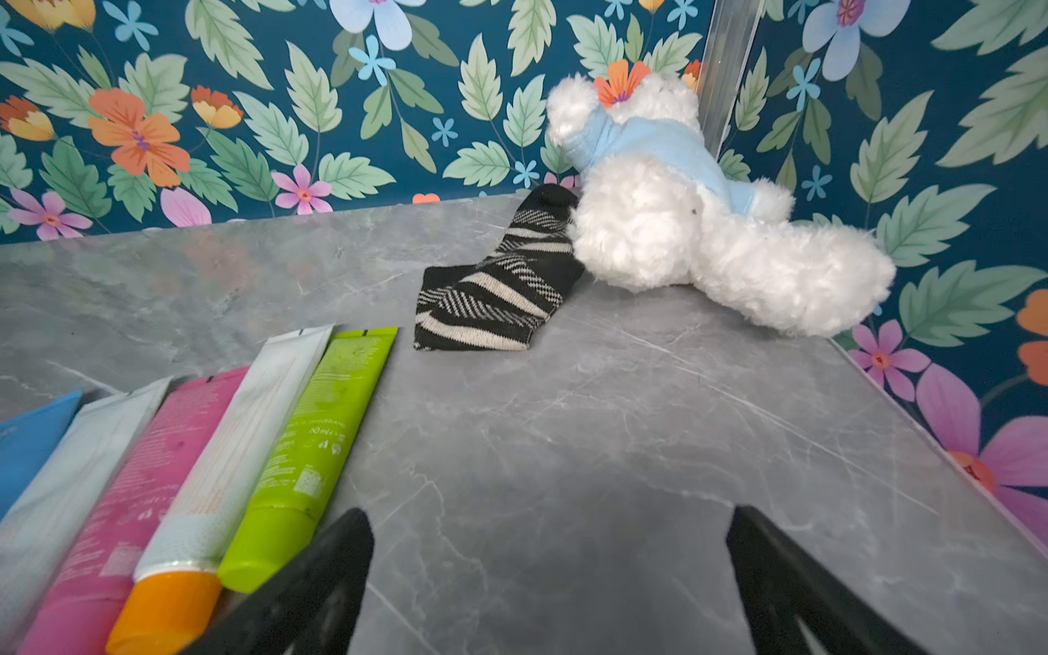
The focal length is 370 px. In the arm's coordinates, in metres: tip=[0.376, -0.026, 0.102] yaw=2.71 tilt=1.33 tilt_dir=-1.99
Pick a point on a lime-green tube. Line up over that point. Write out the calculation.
Lime-green tube: at (317, 432)
Going straight down, the gripper lands at: (542, 627)
Offset right in the picture ≈ -0.119 m
Offset up in the picture ≈ 0.072 m
Picture right, in the arm's axes = (cos(yaw), sin(yaw)) = (cos(2.71), sin(2.71)) = (-0.908, 0.418)
Picture up, in the arm's axes = (-sin(yaw), cos(yaw)) = (-0.418, -0.908)
Move = offset right * picture right + offset up * picture up = -0.119 * (-0.908, 0.418) + 0.072 * (-0.418, -0.908) = (0.078, -0.115) m
Target = tip + move = (0.376, -0.026) + (0.078, -0.115) = (0.454, -0.141) m
Length of the move = sqrt(0.078^2 + (-0.115)^2) = 0.139 m
Lined up already (within 0.02 m)? 0.139 >= 0.02, so no
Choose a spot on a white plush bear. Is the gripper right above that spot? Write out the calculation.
White plush bear: at (680, 227)
Going straight down, the gripper lands at: (542, 627)
Offset right in the picture ≈ 0.076 m
Offset up in the picture ≈ 0.143 m
Picture right, in the arm's axes = (cos(yaw), sin(yaw)) = (cos(2.71), sin(2.71)) = (-0.908, 0.418)
Picture up, in the arm's axes = (-sin(yaw), cos(yaw)) = (-0.418, -0.908)
Move = offset right * picture right + offset up * picture up = 0.076 * (-0.908, 0.418) + 0.143 * (-0.418, -0.908) = (-0.129, -0.098) m
Target = tip + move = (0.376, -0.026) + (-0.129, -0.098) = (0.247, -0.124) m
Length of the move = sqrt((-0.129)^2 + (-0.098)^2) = 0.162 m
Lined up (within 0.02 m)? 0.162 >= 0.02, so no
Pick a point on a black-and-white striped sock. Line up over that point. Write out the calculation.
Black-and-white striped sock: at (498, 295)
Going straight down, the gripper lands at: (542, 627)
Offset right in the picture ≈ -0.031 m
Offset up in the picture ≈ 0.177 m
Picture right, in the arm's axes = (cos(yaw), sin(yaw)) = (cos(2.71), sin(2.71)) = (-0.908, 0.418)
Picture up, in the arm's axes = (-sin(yaw), cos(yaw)) = (-0.418, -0.908)
Move = offset right * picture right + offset up * picture up = -0.031 * (-0.908, 0.418) + 0.177 * (-0.418, -0.908) = (-0.046, -0.174) m
Target = tip + move = (0.376, -0.026) + (-0.046, -0.174) = (0.330, -0.200) m
Length of the move = sqrt((-0.046)^2 + (-0.174)^2) = 0.180 m
Lined up already (within 0.02 m)? 0.180 >= 0.02, so no
